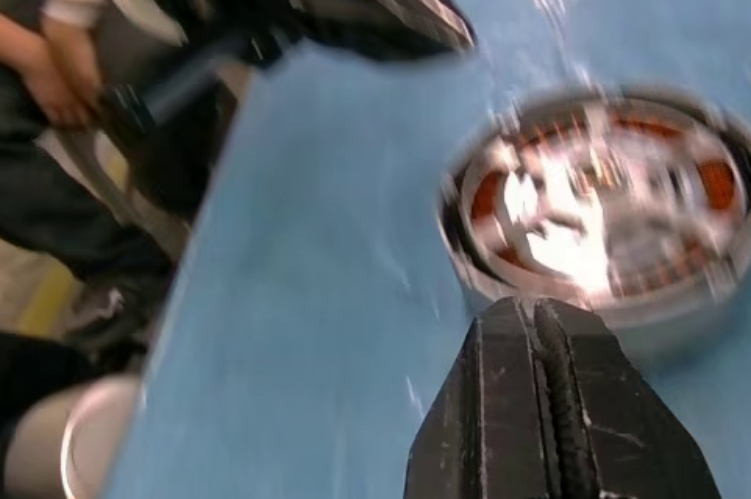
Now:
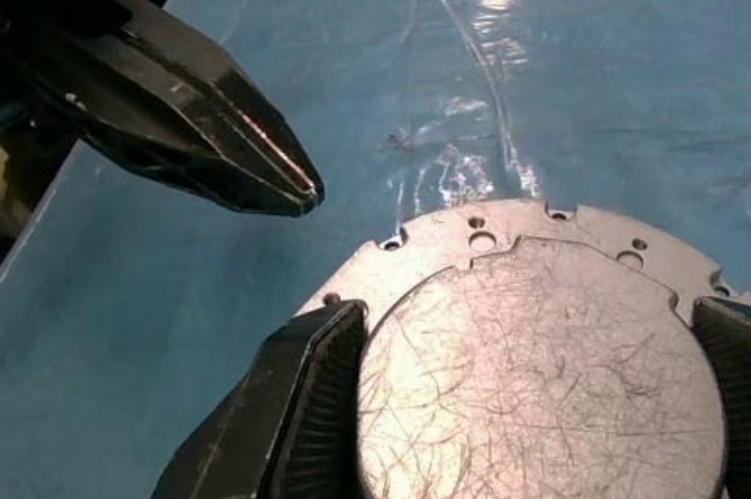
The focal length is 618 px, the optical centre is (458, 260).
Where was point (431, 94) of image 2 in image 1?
[502, 24]
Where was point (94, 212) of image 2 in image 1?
[268, 129]
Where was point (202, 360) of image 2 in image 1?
[362, 205]
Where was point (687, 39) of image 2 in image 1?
out of view
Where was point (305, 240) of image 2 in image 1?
[421, 129]
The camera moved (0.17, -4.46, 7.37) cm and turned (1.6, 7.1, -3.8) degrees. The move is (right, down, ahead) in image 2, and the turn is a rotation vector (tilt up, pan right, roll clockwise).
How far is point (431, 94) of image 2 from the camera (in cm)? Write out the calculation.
Same point in image 1: (502, 24)
Lens distortion: small
With the camera's turn undone = (502, 24) rotated by (-1.6, -7.1, 3.8) degrees = (440, 45)
Parallax in y = 45 − 94 = -49 px
Pixels from centre = 45 − 260 = -215 px
Depth = (focal length × move down − pixels from centre × move ahead) / parallax = (618 × (-4.46) − (-215) × 7.37) / (-49) = (-2756.28 − (-1584.55)) / (-49) = -1171.73 / (-49) = 23.9 cm
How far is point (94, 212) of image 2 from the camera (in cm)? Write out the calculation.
Same point in image 1: (268, 129)
Lens distortion: small
With the camera's turn undone = (268, 129) rotated by (-1.6, -7.1, 3.8) degrees = (191, 126)
Parallax in x = 191 − 94 = 97 px
Pixels from centre = 191 − 458 = -267 px
Depth = (focal length × move right − pixels from centre × move ahead) / parallax = (618 × 0.17 − (-267) × 7.37) / 97 = (105.06 − (-1967.79)) / 97 = 2072.85 / 97 = 21.4 cm
